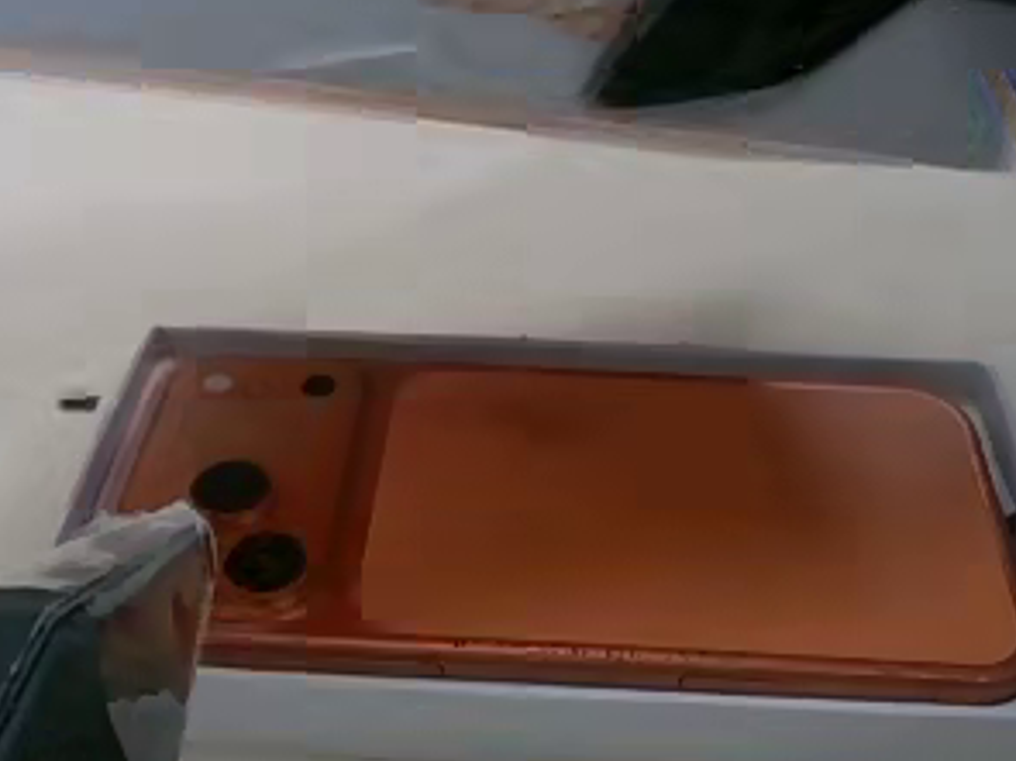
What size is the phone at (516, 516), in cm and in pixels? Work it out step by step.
Actual span ≈ 16.3 cm
Opposite edges: (105, 496), (1006, 540)
Span in pixels = √((1006 − 105)² + (540 − 496)²) = 902 px
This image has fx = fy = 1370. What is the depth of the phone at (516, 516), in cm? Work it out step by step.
Distance = focal length × actual span / span in pixels = 1370 × 16.3 / 902 = 24.8 cm
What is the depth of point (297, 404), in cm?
26.3
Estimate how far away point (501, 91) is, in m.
0.196
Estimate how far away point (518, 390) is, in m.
0.265
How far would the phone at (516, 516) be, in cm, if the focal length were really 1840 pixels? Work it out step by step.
Distance = focal length × actual span / span in pixels = 1840 × 16.3 / 902 = 33.3 cm
